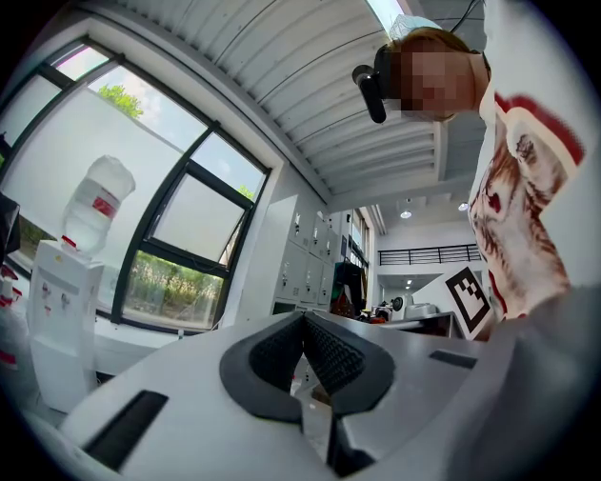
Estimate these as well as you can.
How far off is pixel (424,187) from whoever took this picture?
1.61 meters
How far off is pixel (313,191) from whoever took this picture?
2.37 meters
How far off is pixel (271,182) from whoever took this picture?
1.73 meters
